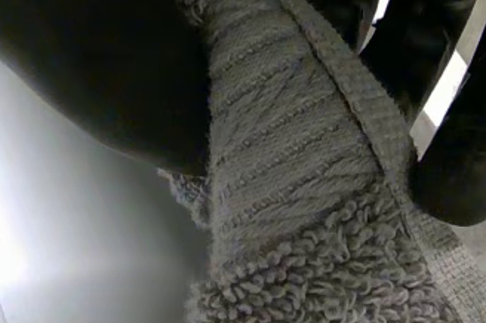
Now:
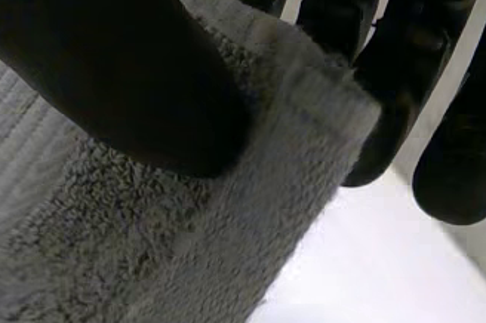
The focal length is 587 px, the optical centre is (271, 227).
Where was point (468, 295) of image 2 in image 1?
out of view
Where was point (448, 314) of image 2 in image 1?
out of view
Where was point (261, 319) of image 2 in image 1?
out of view
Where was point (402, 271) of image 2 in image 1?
out of view
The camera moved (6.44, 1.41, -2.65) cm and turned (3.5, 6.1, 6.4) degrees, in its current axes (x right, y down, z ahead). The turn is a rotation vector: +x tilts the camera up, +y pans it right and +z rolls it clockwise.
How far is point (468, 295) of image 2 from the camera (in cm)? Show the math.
In image 1: out of view, so can't triangulate
Estimated depth ≈ 56.0 cm
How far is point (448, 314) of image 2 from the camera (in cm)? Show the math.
In image 1: out of view, so can't triangulate
Estimated depth ≈ 52.3 cm
